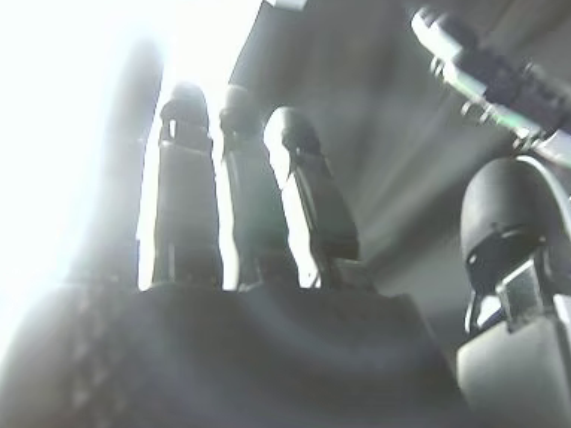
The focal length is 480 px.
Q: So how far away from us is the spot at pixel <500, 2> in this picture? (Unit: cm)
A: 62.6 cm
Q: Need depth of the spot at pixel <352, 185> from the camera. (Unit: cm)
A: 77.8 cm
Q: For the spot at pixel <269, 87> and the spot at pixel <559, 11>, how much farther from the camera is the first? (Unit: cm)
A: 18.3 cm
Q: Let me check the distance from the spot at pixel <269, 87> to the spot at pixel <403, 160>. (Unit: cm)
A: 24.5 cm
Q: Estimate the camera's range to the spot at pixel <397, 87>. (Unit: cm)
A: 71.6 cm
